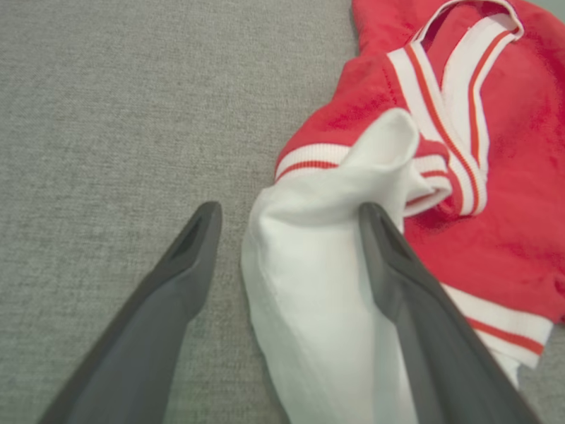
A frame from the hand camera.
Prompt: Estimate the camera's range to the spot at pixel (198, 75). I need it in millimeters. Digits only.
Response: 167

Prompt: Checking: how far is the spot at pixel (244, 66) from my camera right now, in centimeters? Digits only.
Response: 17.7

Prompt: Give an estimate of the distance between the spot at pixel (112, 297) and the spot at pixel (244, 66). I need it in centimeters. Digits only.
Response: 13.0

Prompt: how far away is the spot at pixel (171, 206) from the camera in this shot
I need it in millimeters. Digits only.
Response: 122

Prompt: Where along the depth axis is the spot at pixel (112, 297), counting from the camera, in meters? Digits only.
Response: 0.103

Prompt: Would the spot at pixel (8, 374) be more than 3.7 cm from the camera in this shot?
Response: yes

